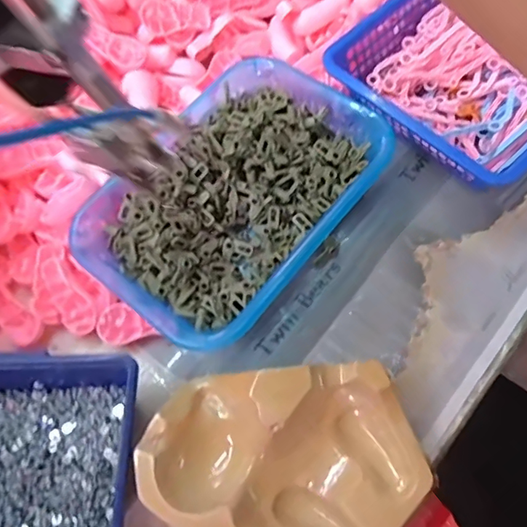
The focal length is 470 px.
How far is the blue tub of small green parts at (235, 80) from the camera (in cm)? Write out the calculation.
Edge pixels: (329, 86), (136, 312)
Physical size ≈ 26.0 cm
Size in pixels = √((329 − 136)² + (312 − 86)²) = 297 px
Distance = focal length × physical size ÷ size in pixels = 470 × 26.0 ÷ 297 = 41.1 cm
